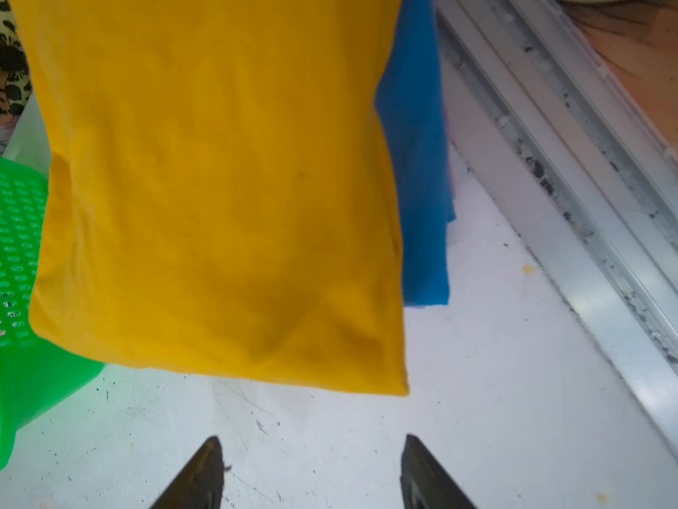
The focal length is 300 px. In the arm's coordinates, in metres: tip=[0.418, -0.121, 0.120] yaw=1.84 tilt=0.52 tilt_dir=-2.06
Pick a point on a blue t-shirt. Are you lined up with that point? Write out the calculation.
Blue t-shirt: at (414, 138)
Spot straight below the gripper: (370, 347)
Error right in the image: about 0.025 m
Error up in the image: about 0.103 m
Image right, in the arm's axes = (cos(yaw), sin(yaw)) = (cos(1.84), sin(1.84)) = (-0.266, 0.964)
Image up, in the arm's axes = (-sin(yaw), cos(yaw)) = (-0.964, -0.266)
Move = error right * image right + error up * image up = 0.025 * (-0.266, 0.964) + 0.103 * (-0.964, -0.266) = (-0.106, -0.003) m
New position = tip + move = (0.418, -0.121) + (-0.106, -0.003) = (0.312, -0.124) m
Distance to move = sqrt((-0.106)^2 + (-0.003)^2) = 0.106 m
Lined up (within 0.02 m)? 0.106 >= 0.02, so no
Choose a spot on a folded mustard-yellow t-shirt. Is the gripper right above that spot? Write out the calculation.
Folded mustard-yellow t-shirt: at (216, 198)
Spot straight below the gripper: (370, 347)
Error right in the image: about -0.048 m
Error up in the image: about 0.079 m
Image right, in the arm's axes = (cos(yaw), sin(yaw)) = (cos(1.84), sin(1.84)) = (-0.266, 0.964)
Image up, in the arm's axes = (-sin(yaw), cos(yaw)) = (-0.964, -0.266)
Move = error right * image right + error up * image up = -0.048 * (-0.266, 0.964) + 0.079 * (-0.964, -0.266) = (-0.063, -0.067) m
New position = tip + move = (0.418, -0.121) + (-0.063, -0.067) = (0.355, -0.188) m
Distance to move = sqrt((-0.063)^2 + (-0.067)^2) = 0.092 m
Lined up (within 0.02 m)? 0.092 >= 0.02, so no
